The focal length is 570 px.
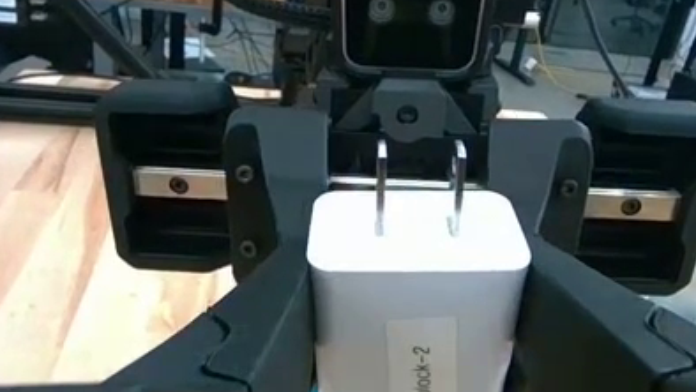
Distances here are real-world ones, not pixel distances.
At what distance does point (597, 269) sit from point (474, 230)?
106mm

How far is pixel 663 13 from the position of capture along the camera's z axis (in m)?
3.789

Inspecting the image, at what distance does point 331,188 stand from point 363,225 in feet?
0.214

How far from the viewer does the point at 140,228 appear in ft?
0.621

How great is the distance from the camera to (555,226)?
15.5 centimetres

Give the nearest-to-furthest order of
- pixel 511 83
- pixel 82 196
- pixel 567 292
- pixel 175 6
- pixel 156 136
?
pixel 567 292 → pixel 156 136 → pixel 82 196 → pixel 175 6 → pixel 511 83

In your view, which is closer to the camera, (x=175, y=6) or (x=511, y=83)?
(x=175, y=6)

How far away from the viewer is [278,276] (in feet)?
0.288

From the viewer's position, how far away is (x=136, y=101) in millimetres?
167

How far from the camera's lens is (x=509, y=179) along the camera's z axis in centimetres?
14.7

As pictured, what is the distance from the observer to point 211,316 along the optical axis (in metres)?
0.075

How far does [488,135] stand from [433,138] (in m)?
0.018

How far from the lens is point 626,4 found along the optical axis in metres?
4.253

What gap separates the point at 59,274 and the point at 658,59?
13.843 feet

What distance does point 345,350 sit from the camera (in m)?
0.099

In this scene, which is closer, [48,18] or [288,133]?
[288,133]

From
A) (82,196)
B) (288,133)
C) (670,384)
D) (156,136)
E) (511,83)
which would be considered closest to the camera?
(670,384)

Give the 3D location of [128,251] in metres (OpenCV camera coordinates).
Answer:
(-0.070, 0.018, 0.187)

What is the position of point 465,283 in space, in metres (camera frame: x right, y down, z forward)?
(0.019, 0.014, 0.092)

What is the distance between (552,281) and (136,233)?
5.64 inches

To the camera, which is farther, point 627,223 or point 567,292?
point 627,223

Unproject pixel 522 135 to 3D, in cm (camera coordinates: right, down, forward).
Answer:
(4.7, -1.7, 15.4)

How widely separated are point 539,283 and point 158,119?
126 mm
